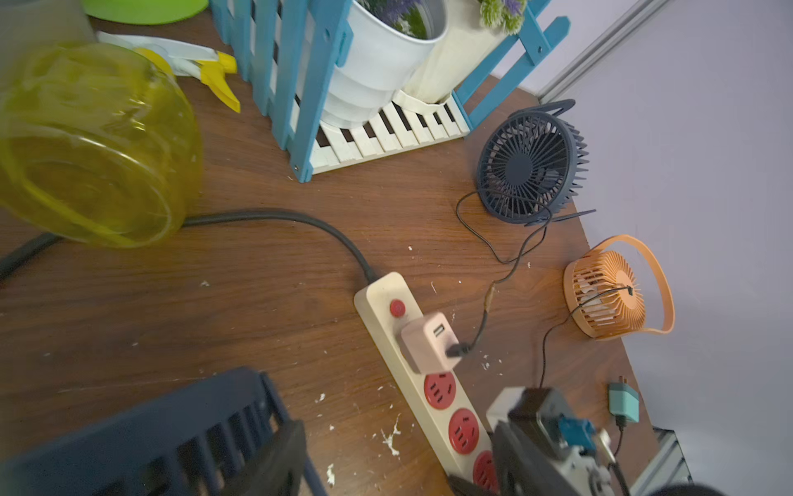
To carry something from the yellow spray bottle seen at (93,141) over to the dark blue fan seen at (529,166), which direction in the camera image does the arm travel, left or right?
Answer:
right
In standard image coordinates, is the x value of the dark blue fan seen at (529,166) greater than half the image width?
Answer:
yes
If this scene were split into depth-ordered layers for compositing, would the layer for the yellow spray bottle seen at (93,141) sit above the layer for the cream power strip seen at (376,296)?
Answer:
yes
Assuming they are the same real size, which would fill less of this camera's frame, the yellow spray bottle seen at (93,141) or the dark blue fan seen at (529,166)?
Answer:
the dark blue fan
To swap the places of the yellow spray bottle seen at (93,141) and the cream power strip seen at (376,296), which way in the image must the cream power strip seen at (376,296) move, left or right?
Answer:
left
